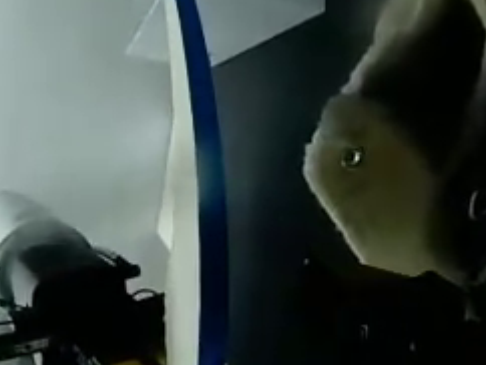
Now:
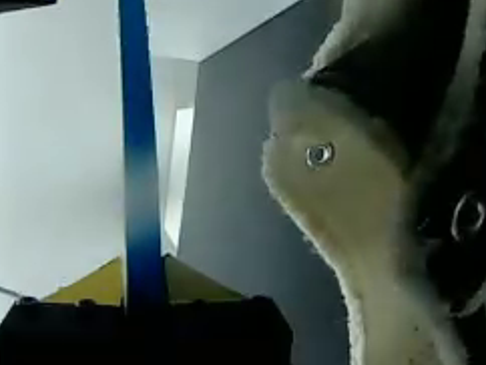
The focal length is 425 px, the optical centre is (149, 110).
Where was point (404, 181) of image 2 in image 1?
[435, 175]
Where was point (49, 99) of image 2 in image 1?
[50, 101]
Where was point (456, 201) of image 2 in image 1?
[472, 192]
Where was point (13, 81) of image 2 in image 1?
[15, 82]
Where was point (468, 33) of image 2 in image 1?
[484, 62]
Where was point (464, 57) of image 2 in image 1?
[481, 81]
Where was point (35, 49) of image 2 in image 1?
[38, 51]
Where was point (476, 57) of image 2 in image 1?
out of view
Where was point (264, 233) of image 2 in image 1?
[272, 237]
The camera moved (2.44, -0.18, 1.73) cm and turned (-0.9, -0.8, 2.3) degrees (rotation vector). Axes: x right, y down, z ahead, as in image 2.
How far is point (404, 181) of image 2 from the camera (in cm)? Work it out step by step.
In image 1: (435, 175)
Lens distortion: too large to triangulate
Depth by eye ≈ 6.8 cm
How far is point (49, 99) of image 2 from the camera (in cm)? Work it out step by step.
In image 1: (50, 101)
Lens distortion: small
Corrected for the turn = (50, 101) rotated by (0.9, 0.8, -2.3) degrees = (56, 98)
Parallax in x = 56 − 49 = 7 px, too small to triangulate
Depth by eye ≈ 154.5 cm
